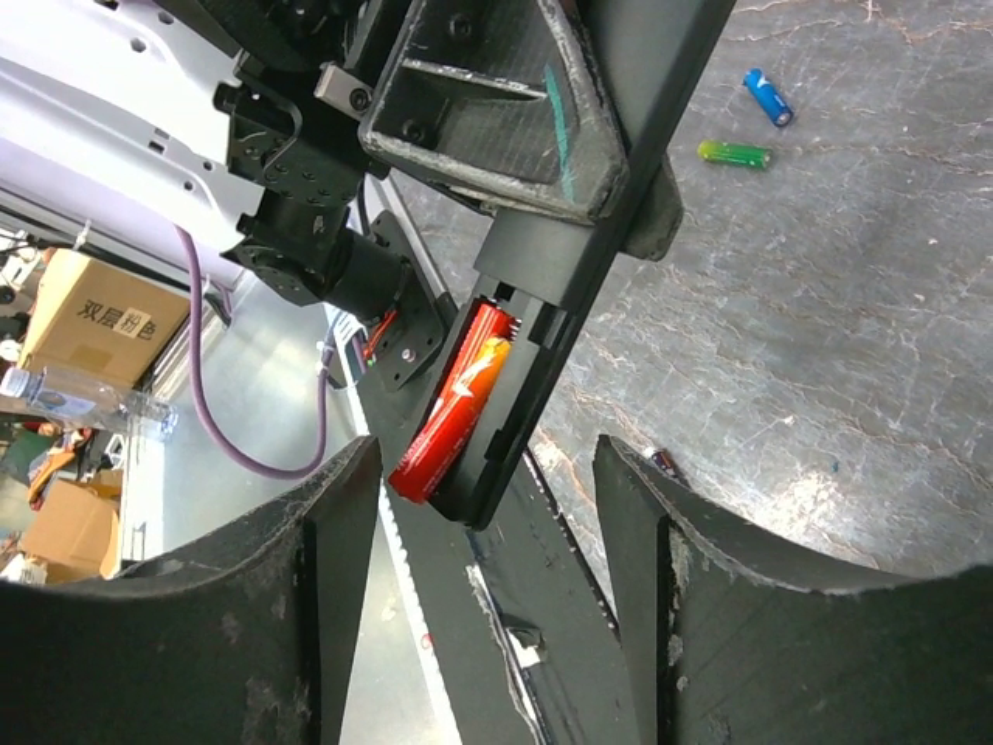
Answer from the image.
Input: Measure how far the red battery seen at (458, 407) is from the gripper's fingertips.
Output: 0.017 meters
